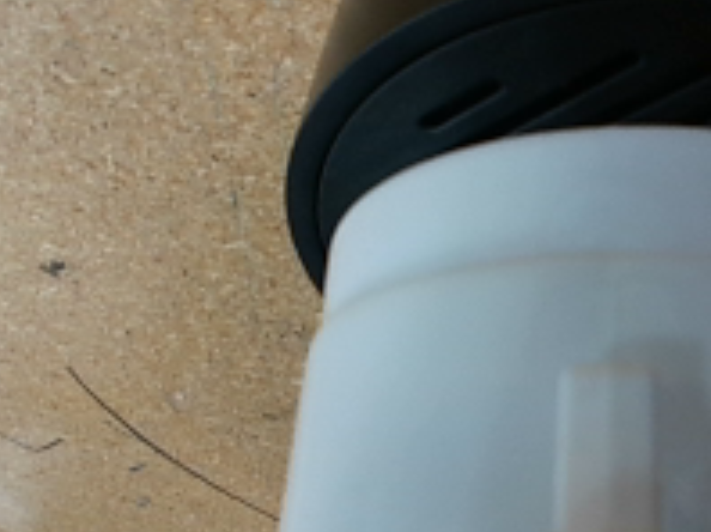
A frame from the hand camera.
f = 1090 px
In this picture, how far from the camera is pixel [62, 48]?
Pixel [62, 48] sits about 19.9 cm away.
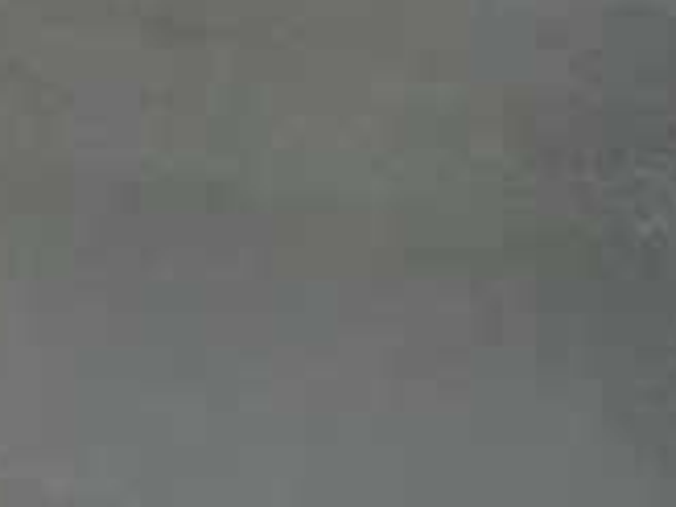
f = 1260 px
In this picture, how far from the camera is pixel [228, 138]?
Pixel [228, 138] sits about 32.7 cm away.
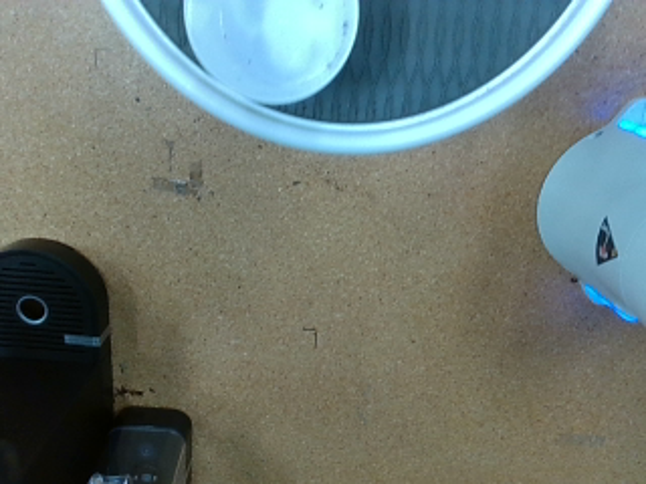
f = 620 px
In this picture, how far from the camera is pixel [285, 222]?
Pixel [285, 222] sits about 56.3 cm away.
